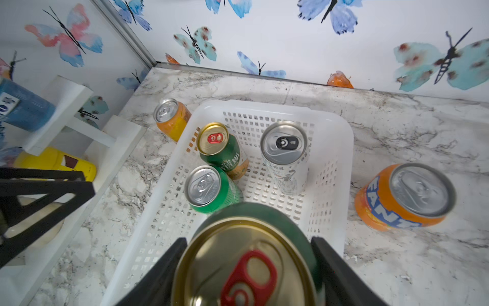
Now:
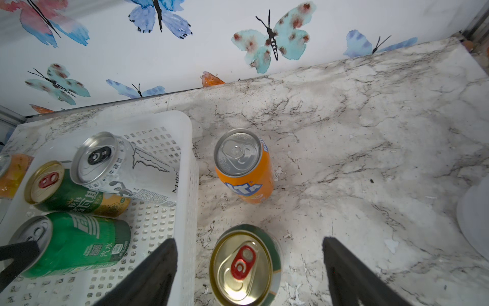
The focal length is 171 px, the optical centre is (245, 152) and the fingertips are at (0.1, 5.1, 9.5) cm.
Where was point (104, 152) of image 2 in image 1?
[293, 142]
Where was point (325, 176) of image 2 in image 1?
[471, 238]
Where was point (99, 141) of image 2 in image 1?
[286, 128]
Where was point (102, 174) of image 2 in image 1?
[293, 162]
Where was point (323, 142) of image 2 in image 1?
[477, 199]
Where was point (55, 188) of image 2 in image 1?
[220, 147]
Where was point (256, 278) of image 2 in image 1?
out of view
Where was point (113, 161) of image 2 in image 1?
[302, 154]
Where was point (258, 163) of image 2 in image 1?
[445, 213]
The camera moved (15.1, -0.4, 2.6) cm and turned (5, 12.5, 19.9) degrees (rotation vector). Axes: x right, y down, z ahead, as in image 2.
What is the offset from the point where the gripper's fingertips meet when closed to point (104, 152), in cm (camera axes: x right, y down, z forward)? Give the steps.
Same point in image 1: (293, 142)
Lens distortion: small
Without the rotation = (293, 142) rotated by (-5, -12.5, -19.9) degrees = (252, 148)
Shift in x = 252 - 104 = 148 px
Pixels from centre = 252 - 245 = 7 px
Depth = (focal length * move right - pixels from centre * move ahead) / shift = (171 * 15.1 - 7 * 2.6) / 148 = (2582.1 - 18.2) / 148 = 2563.9 / 148 = 17.3 cm
Right of the camera = (x - centre x) * depth / focal length = (104 - 245) * 17.3 / 171 = -14.3 cm
Down from the camera = (y - centre y) * depth / focal length = (152 - 152) * 17.3 / 171 = 0.0 cm
Offset = (right, down, depth) - fingertips = (-14.3, 0.0, 17.3) - (0.1, 5.1, 9.5) = (-14.4, -5.1, 7.8) cm
Is that point where the fingertips would close? no
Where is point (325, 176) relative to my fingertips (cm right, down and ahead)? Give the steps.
Same point in image 1: (471, 238)
Lens distortion: small
Without the rotation = (471, 238) rotated by (-5, -12.5, -19.9) degrees = (408, 174)
Shift in x = 408 - 325 = 83 px
Pixels from centre = 408 - 245 = 163 px
Depth = (focal length * move right - pixels from centre * move ahead) / shift = (171 * 15.1 - 163 * 2.6) / 83 = (2582.1 - 423.8) / 83 = 2158.3 / 83 = 26.0 cm
Right of the camera: about 12.2 cm
Down from the camera: about 3.5 cm
Offset = (right, down, depth) - fingertips = (12.2, 3.5, 26.0) - (0.1, 5.1, 9.5) = (12.1, -1.6, 16.5) cm
Is that point where the fingertips would close? no
